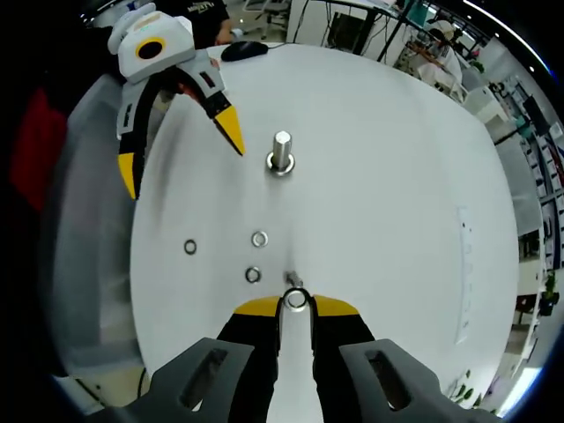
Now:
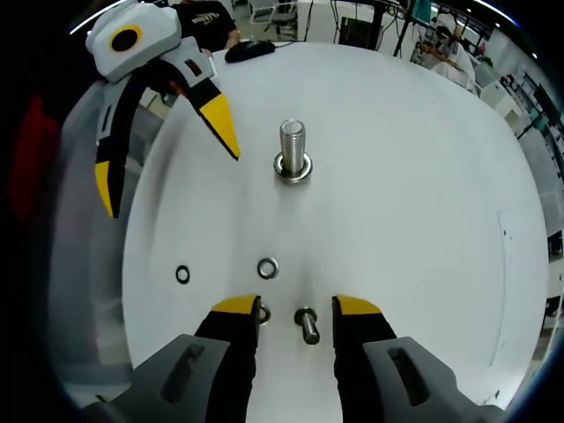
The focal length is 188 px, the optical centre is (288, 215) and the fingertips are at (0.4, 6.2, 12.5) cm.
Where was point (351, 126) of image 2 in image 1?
[330, 129]
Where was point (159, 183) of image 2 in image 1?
[165, 171]
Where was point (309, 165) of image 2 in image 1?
[292, 162]
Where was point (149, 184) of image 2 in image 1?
[155, 172]
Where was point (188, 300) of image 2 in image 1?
[193, 269]
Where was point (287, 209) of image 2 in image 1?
[275, 196]
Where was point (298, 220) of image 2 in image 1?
[283, 204]
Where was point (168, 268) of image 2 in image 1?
[177, 242]
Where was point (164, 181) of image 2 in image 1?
[169, 168]
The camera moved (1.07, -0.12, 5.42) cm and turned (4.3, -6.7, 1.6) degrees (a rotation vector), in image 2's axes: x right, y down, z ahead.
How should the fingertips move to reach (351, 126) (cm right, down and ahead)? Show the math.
Same point in image 1: (330, 129)
Lens distortion: too large to triangulate
Depth by eye ≈ 21.0 cm
Right of the camera ≈ 8.0 cm
Down from the camera ≈ -11.3 cm
Offset = (right, down, depth) − fingertips = (8.0, -11.3, 21.0) − (0.4, 6.2, 12.5) = (7.6, -17.5, 8.5) cm
Is that point where the fingertips would close? no
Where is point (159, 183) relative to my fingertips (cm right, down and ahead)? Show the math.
Same point in image 1: (165, 171)
Lens distortion: noticeable, but triangulation still works here
Corrected for the turn = (165, 171) rotated by (-4.3, 6.7, -1.6) degrees = (195, 191)
Shift in x = 195 − 159 = 36 px
Pixels from centre = 195 − 288 = -93 px
Depth = (focal length × move right − pixels from centre × move ahead) ÷ shift = (188 × 1.07 − (-93) × 5.42) ÷ 36 = (201.16 − (-504.06)) ÷ 36 = 705.22 ÷ 36 = 19.6 cm
Right of the camera ≈ -16.4 cm
Down from the camera ≈ -4.1 cm
Offset = (right, down, depth) − fingertips = (-16.4, -4.1, 19.6) − (0.4, 6.2, 12.5) = (-16.8, -10.3, 7.1) cm
Is that point where the fingertips would close? no
